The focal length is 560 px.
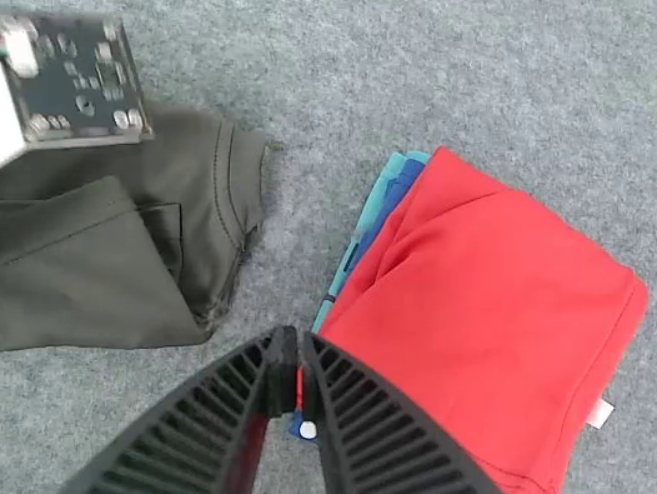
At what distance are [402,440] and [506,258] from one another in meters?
0.221

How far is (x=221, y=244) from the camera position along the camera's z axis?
0.319 meters

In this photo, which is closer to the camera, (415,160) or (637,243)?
(415,160)

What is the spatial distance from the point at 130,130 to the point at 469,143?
0.263 m

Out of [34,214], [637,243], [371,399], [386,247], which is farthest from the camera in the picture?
[637,243]

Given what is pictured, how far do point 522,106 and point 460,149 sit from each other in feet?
0.209

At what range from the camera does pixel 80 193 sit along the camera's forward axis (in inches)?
10.69

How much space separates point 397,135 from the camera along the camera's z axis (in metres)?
0.366

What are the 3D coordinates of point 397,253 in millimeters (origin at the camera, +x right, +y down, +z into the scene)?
(37, 3, 295)

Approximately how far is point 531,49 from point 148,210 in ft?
0.966

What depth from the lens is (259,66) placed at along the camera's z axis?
342mm

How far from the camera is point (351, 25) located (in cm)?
36.6

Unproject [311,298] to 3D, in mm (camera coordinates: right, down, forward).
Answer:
(-10, 30, 333)

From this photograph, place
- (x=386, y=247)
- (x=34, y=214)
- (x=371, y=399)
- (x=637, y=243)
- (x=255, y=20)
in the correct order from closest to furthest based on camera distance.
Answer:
(x=371, y=399)
(x=34, y=214)
(x=386, y=247)
(x=255, y=20)
(x=637, y=243)

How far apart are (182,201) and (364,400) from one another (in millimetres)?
233

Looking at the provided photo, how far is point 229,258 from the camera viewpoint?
32.0cm

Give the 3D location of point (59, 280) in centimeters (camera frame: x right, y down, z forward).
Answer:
(-13.0, 1.6, 27.5)

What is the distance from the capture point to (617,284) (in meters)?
0.306

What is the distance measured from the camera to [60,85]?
0.532 ft

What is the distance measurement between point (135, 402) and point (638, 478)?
13.36 inches

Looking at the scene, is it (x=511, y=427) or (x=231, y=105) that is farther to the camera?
(x=231, y=105)

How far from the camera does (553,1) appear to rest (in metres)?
0.424

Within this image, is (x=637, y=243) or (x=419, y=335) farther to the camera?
(x=637, y=243)
